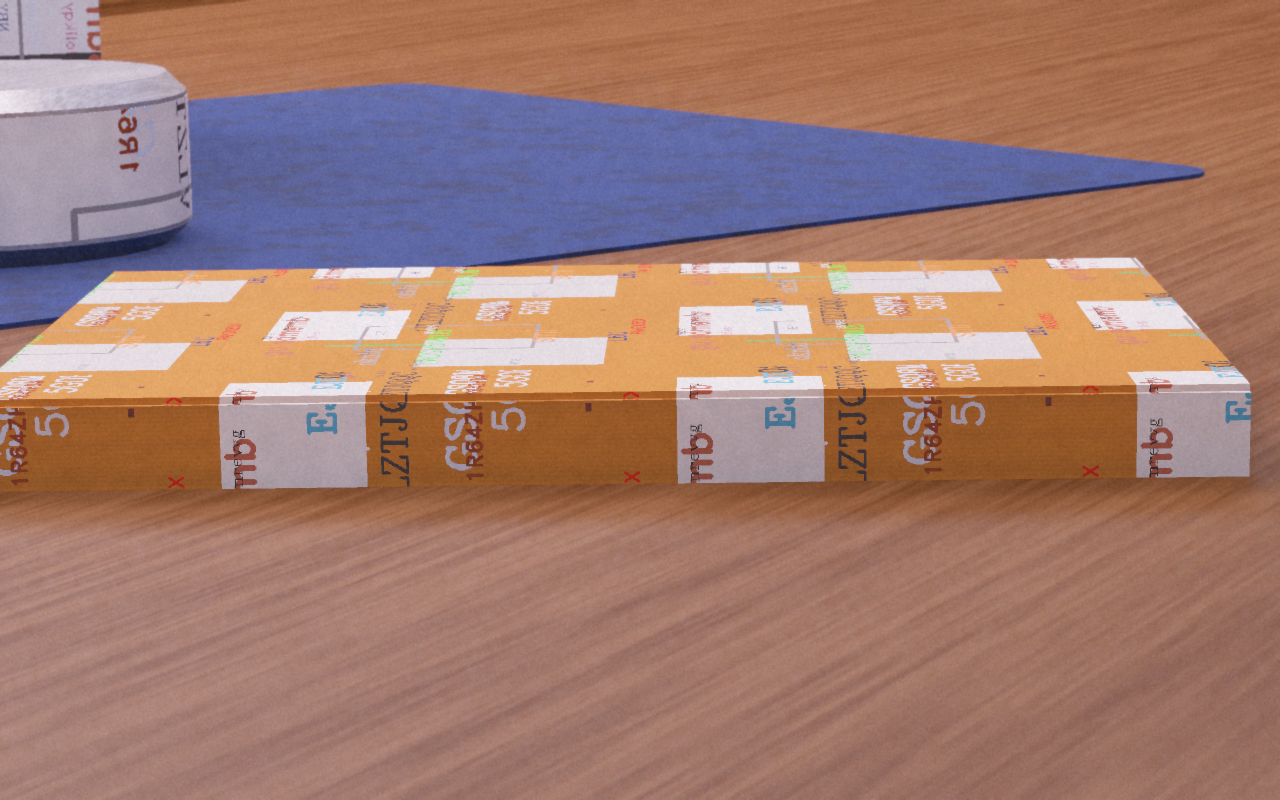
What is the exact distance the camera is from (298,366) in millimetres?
467

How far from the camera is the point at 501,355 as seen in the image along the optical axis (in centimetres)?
47.4

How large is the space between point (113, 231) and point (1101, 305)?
0.755ft

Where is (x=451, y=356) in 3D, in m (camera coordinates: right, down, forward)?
(-0.027, -0.006, 0.473)

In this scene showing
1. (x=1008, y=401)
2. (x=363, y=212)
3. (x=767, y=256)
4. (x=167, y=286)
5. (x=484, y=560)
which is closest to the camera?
(x=484, y=560)

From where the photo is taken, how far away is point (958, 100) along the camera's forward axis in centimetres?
96.4

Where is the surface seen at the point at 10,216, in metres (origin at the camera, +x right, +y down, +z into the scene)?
(-0.123, -0.036, 0.643)

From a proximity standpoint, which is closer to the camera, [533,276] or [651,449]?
[651,449]

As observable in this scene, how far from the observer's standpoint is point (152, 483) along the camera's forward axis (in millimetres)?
447

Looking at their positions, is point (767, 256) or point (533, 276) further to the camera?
point (767, 256)

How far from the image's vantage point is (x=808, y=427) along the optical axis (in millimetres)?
443

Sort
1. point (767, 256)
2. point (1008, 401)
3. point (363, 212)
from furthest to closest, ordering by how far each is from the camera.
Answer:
1. point (363, 212)
2. point (767, 256)
3. point (1008, 401)

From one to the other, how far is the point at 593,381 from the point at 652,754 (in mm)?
136

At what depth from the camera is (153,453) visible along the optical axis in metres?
0.446

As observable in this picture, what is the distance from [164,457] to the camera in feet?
1.463

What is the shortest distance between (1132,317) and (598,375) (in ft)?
0.298

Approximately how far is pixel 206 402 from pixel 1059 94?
0.570 meters

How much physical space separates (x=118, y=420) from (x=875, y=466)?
0.103 m

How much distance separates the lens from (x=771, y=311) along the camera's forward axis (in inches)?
20.03

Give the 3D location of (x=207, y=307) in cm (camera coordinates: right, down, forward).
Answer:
(-6.9, -1.5, 52.2)

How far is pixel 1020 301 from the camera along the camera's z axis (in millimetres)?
514

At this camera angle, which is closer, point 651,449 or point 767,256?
point 651,449
